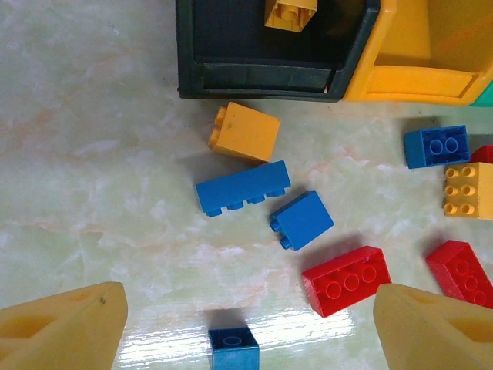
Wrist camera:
### The small blue lego at (444, 146) and the blue brick at (303, 219), which one is more close to the robot fingers? Reply in plain English.
The blue brick is the closer one.

### Lateral shift needed to align the end effector with the square yellow brick at (245, 131)? Reply in plain English.
That's 0.2 inches to the left.

